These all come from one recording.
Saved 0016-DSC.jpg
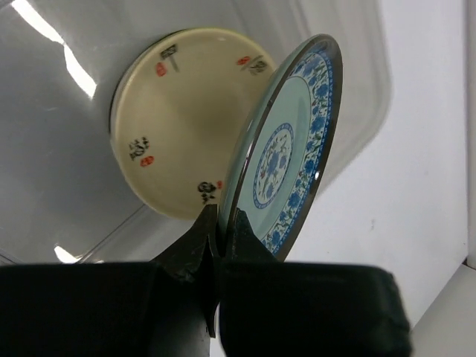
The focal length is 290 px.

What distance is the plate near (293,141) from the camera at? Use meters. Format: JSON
{"answer_m": 0.192}
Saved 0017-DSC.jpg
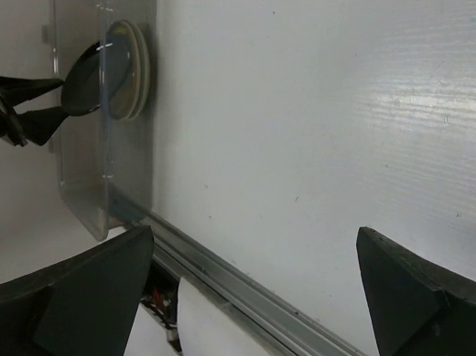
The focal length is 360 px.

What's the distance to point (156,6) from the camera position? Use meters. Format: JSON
{"answer_m": 0.539}
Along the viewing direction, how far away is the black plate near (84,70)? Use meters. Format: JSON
{"answer_m": 0.580}
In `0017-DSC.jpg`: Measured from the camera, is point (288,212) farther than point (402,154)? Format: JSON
{"answer": true}
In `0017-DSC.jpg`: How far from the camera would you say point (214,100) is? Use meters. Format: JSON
{"answer_m": 0.437}
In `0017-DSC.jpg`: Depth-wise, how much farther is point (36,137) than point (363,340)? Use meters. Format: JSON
{"answer_m": 0.272}
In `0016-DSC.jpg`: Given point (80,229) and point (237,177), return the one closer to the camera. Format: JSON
{"answer": "point (237,177)"}
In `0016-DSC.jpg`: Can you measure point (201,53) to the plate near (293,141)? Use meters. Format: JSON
{"answer_m": 0.092}
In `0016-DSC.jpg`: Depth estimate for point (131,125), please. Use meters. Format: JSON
{"answer_m": 0.206}
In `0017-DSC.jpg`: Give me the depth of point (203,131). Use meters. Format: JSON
{"answer_m": 0.462}
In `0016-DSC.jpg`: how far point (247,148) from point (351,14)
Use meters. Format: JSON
{"answer_m": 0.325}
